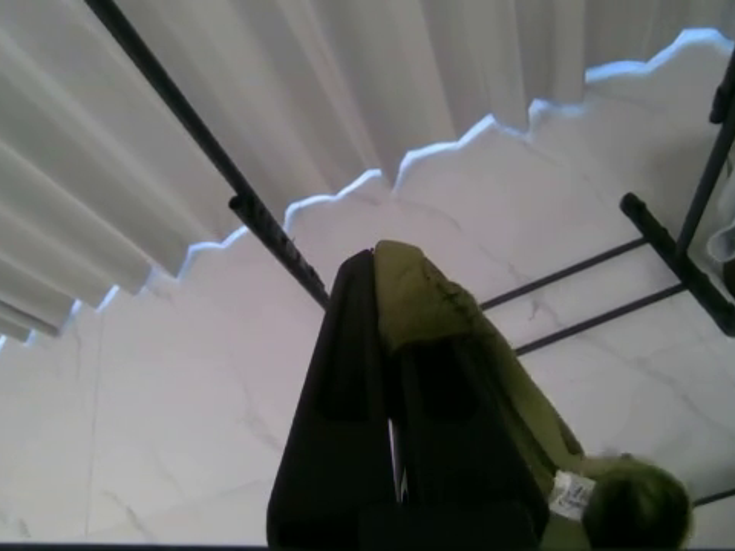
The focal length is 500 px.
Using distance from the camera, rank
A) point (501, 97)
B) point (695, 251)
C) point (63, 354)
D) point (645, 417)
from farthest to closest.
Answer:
point (63, 354)
point (501, 97)
point (695, 251)
point (645, 417)

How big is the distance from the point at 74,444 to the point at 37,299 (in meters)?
0.515

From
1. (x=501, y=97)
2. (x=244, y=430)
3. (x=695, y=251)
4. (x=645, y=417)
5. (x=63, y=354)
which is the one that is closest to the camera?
(x=645, y=417)

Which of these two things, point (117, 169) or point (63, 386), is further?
point (63, 386)

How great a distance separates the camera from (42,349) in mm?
1695

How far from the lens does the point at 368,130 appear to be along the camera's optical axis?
1401 mm

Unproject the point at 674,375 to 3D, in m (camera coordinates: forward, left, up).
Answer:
(1.082, -0.643, -0.211)

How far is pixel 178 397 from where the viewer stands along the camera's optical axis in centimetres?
143.1

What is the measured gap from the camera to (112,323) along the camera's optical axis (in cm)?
165.4

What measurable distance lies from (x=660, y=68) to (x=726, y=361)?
89.0 cm

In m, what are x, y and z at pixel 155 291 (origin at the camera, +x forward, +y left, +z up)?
(1.667, 0.734, -0.056)

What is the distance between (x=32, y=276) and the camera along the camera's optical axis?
1.518m

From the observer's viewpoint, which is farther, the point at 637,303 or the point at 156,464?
the point at 156,464

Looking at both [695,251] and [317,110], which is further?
[317,110]

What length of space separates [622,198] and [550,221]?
0.574ft

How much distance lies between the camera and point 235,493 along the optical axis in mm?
1237

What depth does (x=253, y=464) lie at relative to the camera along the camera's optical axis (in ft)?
4.136

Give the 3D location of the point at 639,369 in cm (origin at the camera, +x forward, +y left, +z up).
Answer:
(110.8, -58.5, -20.4)

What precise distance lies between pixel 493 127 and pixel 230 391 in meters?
1.121

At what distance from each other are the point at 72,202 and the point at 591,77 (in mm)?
1549

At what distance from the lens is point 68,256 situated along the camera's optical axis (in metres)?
1.469

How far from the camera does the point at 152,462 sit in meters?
1.348

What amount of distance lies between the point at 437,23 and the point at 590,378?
3.017 ft
